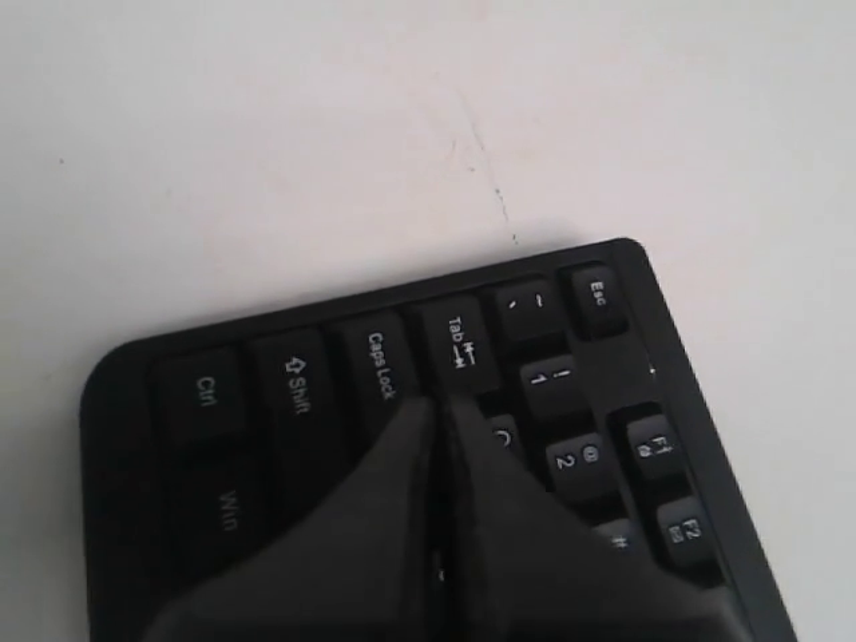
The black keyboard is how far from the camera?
Approx. 13.7 cm
